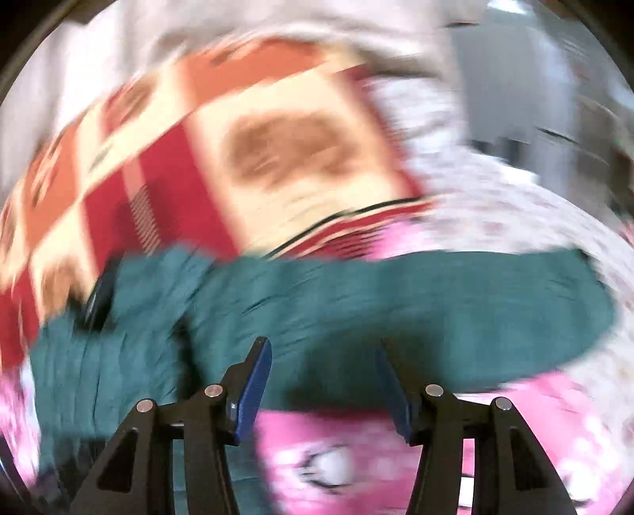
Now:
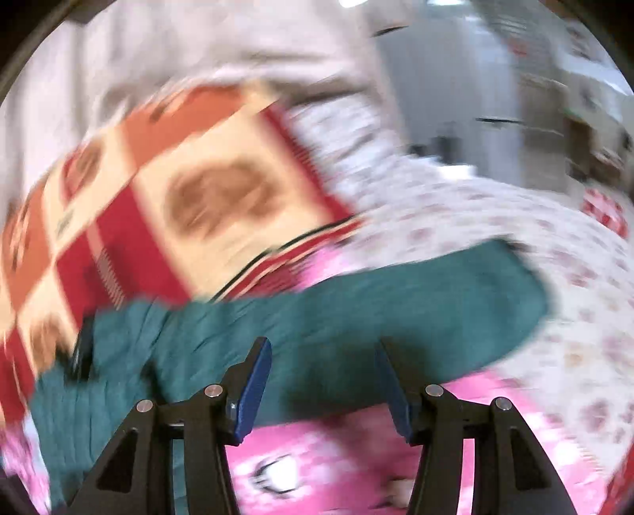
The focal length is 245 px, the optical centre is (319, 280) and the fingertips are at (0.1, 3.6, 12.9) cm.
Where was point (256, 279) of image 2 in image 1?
[324, 241]
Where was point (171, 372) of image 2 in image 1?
[209, 334]
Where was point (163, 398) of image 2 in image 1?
[193, 365]
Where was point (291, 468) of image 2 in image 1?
[346, 460]
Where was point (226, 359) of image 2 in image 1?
[286, 327]
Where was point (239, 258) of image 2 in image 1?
[305, 216]
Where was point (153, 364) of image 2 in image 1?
[186, 322]
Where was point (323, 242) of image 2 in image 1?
[398, 216]
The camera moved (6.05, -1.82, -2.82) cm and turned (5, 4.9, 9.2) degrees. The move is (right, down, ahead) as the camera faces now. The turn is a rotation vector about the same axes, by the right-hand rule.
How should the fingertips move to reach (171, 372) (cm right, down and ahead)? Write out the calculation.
In image 1: (209, 334)
Lens distortion: too large to triangulate
Estimated depth ≈ 23.8 cm
Right of the camera ≈ -17.6 cm
Down from the camera ≈ 10.9 cm
From the fingertips = (right, down, depth) - fingertips = (-17.6, 10.9, 23.8) - (0.1, 3.6, 12.9) = (-17.7, 7.3, 10.9) cm
Would the fingertips close on that exact spot? no
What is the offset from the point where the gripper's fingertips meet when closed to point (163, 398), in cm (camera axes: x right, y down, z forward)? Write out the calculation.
In image 1: (193, 365)
Lens distortion: too large to triangulate
Estimated depth ≈ 23.0 cm
Right of the camera ≈ -19.1 cm
Down from the camera ≈ 14.4 cm
From the fingertips = (right, down, depth) - fingertips = (-19.1, 14.4, 23.0) - (0.1, 3.6, 12.9) = (-19.2, 10.8, 10.1) cm
Would the fingertips close on that exact spot? no
